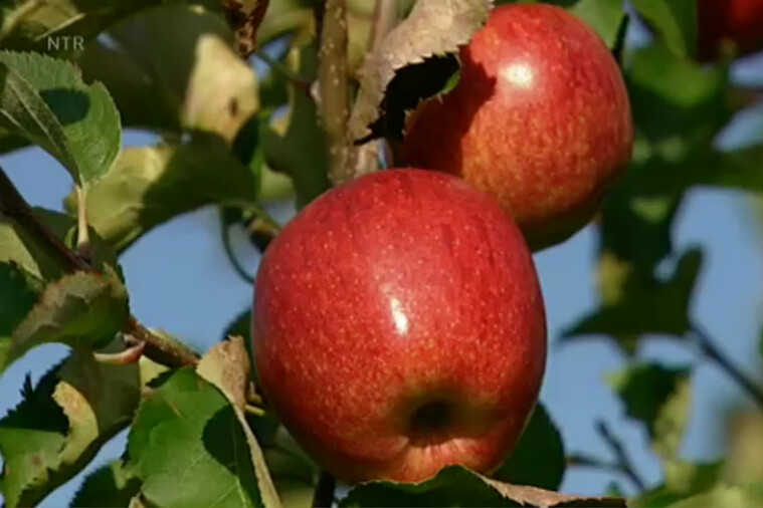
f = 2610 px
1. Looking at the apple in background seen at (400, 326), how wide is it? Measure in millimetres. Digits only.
77
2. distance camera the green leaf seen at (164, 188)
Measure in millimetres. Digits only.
733
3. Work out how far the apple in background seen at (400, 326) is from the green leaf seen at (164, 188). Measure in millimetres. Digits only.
123
